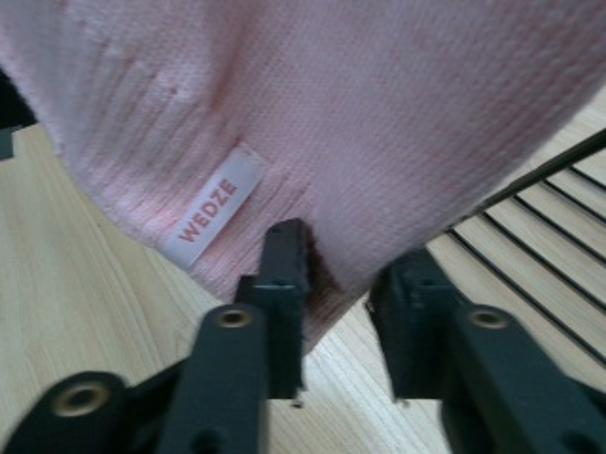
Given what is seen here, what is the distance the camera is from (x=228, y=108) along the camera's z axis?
140 mm

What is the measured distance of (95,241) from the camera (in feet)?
0.946

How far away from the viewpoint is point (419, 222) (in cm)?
8.5

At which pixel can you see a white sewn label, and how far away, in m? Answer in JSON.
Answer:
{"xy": [209, 222], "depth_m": 0.130}

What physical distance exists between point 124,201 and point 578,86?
0.409 feet

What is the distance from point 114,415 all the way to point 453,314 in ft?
0.180

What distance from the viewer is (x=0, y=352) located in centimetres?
23.5

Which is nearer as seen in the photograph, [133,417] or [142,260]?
[133,417]

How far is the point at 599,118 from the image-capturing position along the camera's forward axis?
1.187 feet

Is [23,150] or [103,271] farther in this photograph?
[23,150]

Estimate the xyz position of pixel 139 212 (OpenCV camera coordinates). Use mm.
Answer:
(-54, -5, 135)

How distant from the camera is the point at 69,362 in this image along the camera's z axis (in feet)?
0.756

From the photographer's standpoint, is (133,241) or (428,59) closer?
(428,59)

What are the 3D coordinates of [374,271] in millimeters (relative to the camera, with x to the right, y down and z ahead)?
(16, 10, 93)

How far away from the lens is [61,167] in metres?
0.343

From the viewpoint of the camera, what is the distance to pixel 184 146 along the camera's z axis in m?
0.138

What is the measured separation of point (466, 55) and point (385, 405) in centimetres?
18.0

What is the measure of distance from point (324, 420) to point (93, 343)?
140mm
